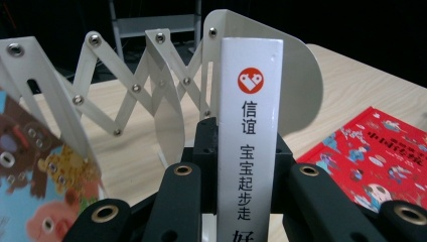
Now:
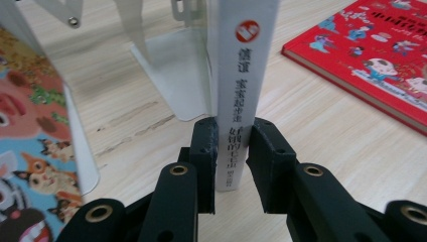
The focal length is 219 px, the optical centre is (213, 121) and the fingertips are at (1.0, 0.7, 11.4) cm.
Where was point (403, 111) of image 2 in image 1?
out of view
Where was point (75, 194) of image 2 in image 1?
out of view
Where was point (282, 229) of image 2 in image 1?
out of view
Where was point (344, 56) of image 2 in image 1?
[347, 180]
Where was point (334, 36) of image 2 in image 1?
[337, 156]
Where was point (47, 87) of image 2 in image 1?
[88, 195]
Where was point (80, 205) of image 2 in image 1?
out of view
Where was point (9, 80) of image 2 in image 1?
[66, 201]
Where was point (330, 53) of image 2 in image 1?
[334, 175]
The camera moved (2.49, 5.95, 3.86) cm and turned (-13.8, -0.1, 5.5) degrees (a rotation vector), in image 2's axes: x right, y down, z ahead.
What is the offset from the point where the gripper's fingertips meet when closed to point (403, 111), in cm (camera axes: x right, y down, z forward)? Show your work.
Same point in image 1: out of view, so can't triangulate
Depth by eye ≈ 18.5 cm
Right of the camera ≈ 16.3 cm
Down from the camera ≈ -0.8 cm
Offset = (right, down, depth) − fingertips = (16.3, -0.8, 18.5) − (1.0, 0.7, 11.4) = (15.3, -1.5, 7.1) cm
Between the fingers? no
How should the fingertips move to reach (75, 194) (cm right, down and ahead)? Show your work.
Same point in image 1: out of view, so can't triangulate
Depth by eye ≈ 14.0 cm
Right of the camera = (x − centre x) × depth ÷ focal length = (75 − 213) × 14.0 ÷ 219 = -8.8 cm
Down from the camera = (y − centre y) × depth ÷ focal length = (194 − 121) × 14.0 ÷ 219 = 4.7 cm
Offset = (right, down, depth) − fingertips = (-8.8, 4.7, 14.0) − (1.0, 0.7, 11.4) = (-9.8, 4.0, 2.6) cm
Between the fingers? no
